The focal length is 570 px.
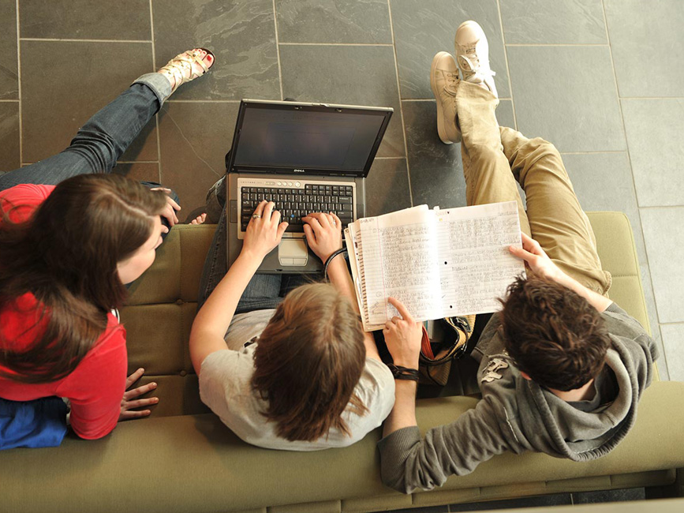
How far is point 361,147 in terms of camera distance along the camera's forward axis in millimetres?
1531

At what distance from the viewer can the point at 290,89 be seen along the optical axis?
213 centimetres

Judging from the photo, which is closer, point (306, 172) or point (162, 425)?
point (162, 425)

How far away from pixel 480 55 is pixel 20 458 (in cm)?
191

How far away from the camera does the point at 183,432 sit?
132 cm

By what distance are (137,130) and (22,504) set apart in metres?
1.18

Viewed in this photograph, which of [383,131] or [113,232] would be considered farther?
[383,131]

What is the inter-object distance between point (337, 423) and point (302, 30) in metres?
1.57

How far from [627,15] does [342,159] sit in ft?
5.49

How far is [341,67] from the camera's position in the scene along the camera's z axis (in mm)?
2176

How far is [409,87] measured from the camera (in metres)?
2.22

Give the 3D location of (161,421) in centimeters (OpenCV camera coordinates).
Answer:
(-44, 40, 136)

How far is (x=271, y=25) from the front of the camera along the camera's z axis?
7.04ft

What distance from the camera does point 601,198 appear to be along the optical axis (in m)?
2.29

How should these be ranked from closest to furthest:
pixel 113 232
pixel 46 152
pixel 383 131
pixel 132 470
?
pixel 113 232
pixel 132 470
pixel 383 131
pixel 46 152

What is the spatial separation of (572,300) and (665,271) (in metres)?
1.31

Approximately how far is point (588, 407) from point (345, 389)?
0.60 m

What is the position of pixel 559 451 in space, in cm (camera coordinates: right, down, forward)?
(49, 43, 128)

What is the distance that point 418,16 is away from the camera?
226 centimetres

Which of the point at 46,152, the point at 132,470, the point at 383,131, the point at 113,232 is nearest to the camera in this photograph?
the point at 113,232

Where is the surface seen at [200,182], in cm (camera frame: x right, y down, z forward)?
(-51, -26, 202)

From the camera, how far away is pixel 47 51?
200cm

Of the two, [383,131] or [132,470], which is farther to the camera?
[383,131]
